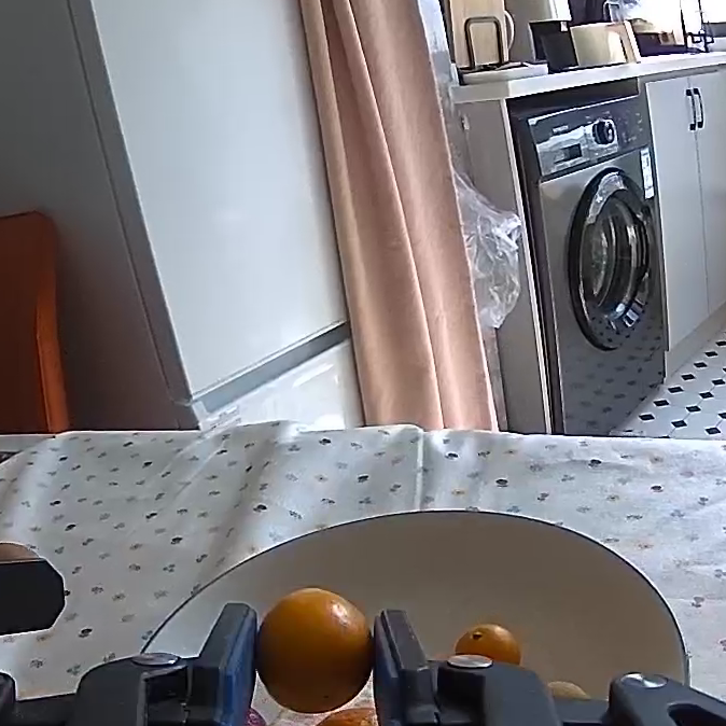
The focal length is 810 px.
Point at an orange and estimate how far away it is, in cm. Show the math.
Position in the image: (317, 646)
Edge pixels: (313, 588), (313, 712)
Size in the image = 712 - 588 = 124 px
Physical size ~ 2.1 cm
Distance from the camera = focal length * physical size / size in the image = 810 * 2.1 / 124 = 13.7 cm
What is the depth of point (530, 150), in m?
1.547
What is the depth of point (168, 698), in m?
0.100
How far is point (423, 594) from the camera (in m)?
0.345
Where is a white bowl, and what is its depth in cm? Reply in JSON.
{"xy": [586, 617], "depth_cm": 29.8}
